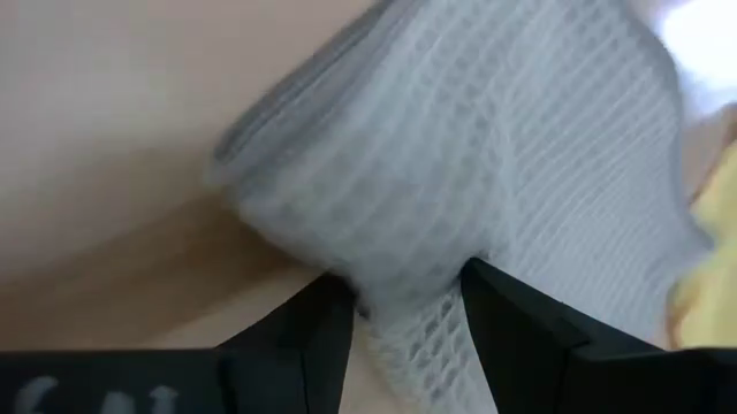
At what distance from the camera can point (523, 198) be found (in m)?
0.145

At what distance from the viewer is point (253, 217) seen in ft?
0.311

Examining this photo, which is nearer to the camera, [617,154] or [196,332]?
[196,332]

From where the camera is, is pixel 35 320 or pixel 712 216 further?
pixel 712 216

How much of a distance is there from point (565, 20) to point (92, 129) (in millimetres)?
164

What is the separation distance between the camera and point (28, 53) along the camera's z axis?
72mm

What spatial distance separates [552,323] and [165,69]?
0.316ft

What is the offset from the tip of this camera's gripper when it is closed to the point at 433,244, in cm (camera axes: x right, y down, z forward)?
(0.9, -0.9, 0.6)

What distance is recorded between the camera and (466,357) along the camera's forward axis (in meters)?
0.130

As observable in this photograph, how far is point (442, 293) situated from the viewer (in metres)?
0.121

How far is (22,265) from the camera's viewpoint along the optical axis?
75 mm

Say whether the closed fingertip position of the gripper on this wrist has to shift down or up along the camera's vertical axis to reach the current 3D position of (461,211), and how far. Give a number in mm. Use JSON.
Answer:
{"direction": "up", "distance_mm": 19}

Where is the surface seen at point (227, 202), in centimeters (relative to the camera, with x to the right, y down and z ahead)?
(-3.6, -0.2, 9.3)

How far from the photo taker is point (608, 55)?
165 millimetres

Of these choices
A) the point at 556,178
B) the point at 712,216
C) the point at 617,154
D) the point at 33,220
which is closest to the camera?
the point at 33,220

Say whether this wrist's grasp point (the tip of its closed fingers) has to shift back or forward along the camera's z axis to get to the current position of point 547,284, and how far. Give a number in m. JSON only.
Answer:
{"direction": "forward", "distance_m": 0.050}

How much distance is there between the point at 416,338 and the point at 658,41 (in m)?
0.190

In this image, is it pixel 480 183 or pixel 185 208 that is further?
pixel 480 183

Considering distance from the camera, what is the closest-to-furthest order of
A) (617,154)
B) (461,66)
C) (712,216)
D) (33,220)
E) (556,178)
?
(33,220), (461,66), (556,178), (617,154), (712,216)

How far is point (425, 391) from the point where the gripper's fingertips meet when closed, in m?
0.045

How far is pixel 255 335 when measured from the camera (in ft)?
0.205

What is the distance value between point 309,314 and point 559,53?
0.466 ft

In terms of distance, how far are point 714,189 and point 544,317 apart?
0.273 meters

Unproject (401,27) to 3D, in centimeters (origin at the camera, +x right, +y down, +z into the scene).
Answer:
(0.8, -5.2, 10.6)

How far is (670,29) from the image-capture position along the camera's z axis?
0.196 meters

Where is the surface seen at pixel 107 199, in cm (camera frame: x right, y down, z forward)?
(-5.8, -0.3, 8.1)
